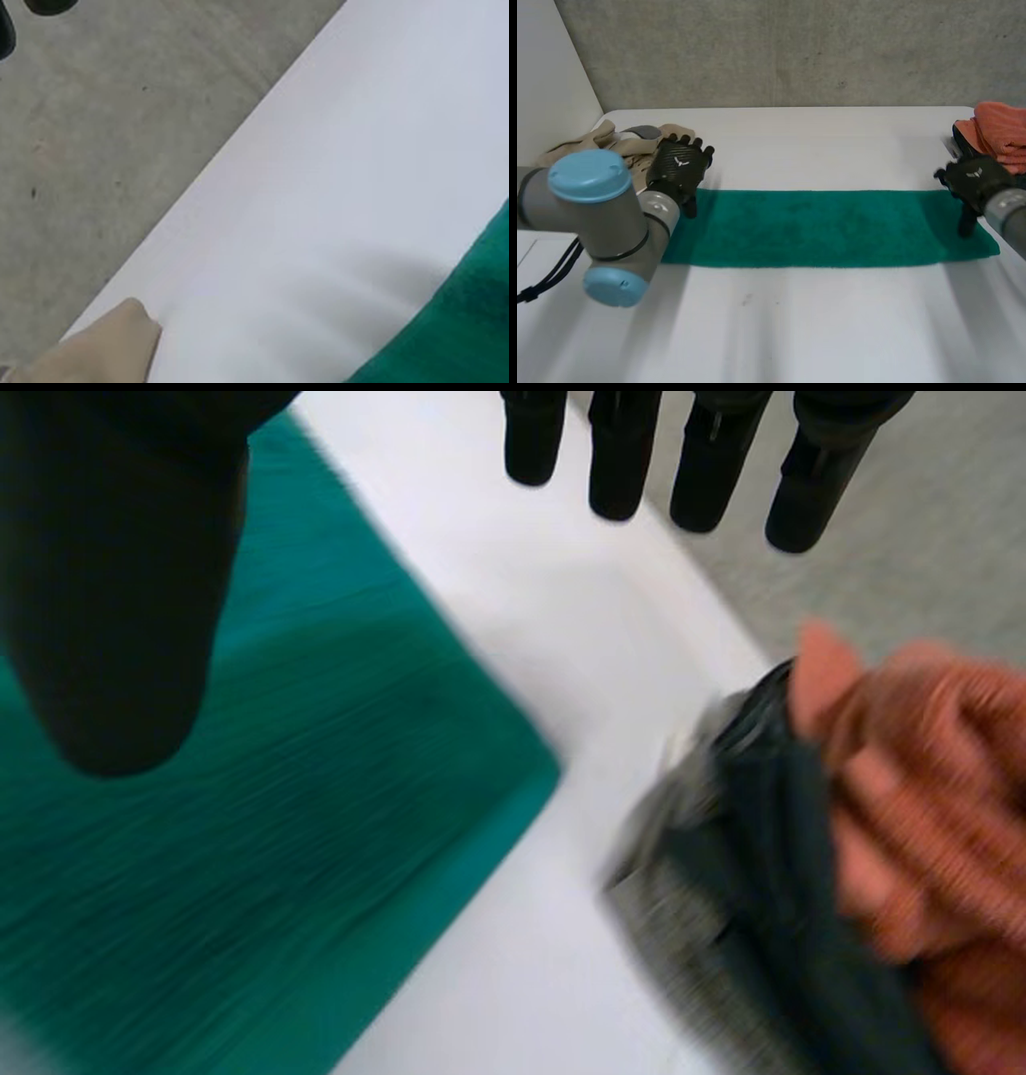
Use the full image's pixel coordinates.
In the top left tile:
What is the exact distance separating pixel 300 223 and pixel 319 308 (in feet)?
0.282

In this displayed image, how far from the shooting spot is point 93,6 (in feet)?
1.954

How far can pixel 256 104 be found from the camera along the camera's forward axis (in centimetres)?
65.6

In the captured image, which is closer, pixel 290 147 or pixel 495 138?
pixel 495 138

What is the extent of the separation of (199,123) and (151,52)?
7.6 cm

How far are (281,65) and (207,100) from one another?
3.17 inches

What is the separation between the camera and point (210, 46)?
2.086ft

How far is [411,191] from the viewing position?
328mm

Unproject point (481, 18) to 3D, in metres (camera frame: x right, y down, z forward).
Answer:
(0.130, -0.099, 0.402)

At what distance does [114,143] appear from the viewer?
61.4 centimetres

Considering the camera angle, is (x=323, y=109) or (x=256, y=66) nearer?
(x=323, y=109)

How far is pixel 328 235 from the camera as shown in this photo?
0.357m

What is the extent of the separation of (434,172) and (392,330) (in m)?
0.090

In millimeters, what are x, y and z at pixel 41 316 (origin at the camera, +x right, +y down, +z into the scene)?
(-185, 109, 606)

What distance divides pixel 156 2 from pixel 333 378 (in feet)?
1.419

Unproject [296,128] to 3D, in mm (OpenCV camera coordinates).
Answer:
(31, -46, 517)

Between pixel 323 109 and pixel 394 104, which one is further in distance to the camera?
pixel 323 109

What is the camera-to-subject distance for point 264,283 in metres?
0.373

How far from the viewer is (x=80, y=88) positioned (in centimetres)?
59.9

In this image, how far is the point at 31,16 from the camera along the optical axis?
1.895 ft

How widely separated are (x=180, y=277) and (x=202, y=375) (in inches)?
5.28

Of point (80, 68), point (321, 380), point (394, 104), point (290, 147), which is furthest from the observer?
point (80, 68)

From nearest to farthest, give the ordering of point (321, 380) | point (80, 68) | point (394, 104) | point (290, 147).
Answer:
point (321, 380) → point (394, 104) → point (290, 147) → point (80, 68)
